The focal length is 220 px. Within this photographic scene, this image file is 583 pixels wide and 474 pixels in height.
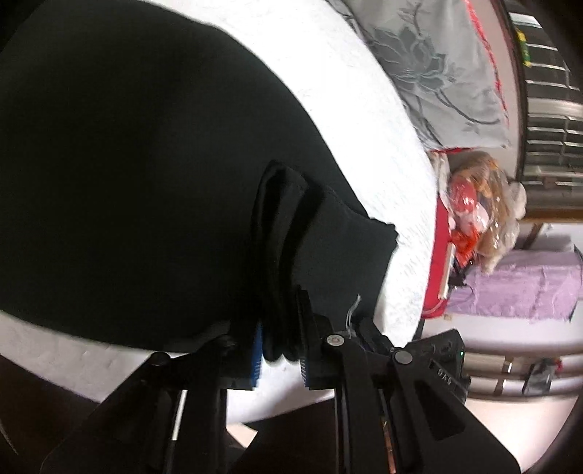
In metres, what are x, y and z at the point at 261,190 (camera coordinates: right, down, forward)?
(-0.011, -0.027, 0.119)

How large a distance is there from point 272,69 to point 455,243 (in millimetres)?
1099

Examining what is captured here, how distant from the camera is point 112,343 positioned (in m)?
0.07

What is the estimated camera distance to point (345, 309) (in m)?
0.18

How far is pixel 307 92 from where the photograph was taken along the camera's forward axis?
0.478ft

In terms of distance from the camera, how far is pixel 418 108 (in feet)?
1.20

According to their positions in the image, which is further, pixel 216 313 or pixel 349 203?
pixel 349 203

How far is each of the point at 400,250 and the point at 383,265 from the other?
11.0 cm

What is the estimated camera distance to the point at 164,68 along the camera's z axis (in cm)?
6.8

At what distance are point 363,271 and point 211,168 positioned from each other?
14.9 centimetres

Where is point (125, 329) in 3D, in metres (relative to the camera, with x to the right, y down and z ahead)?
(-0.068, 0.039, 0.074)

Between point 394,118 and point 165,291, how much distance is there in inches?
15.03

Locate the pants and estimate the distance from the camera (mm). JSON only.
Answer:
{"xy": [145, 164], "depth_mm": 74}

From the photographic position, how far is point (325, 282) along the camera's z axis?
5.96 inches

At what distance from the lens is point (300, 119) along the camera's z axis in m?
0.13

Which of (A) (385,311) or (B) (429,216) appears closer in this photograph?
(A) (385,311)

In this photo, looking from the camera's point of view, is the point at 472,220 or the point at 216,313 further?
the point at 472,220

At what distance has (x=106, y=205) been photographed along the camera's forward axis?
0.07 meters

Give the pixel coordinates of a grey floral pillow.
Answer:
(430, 66)
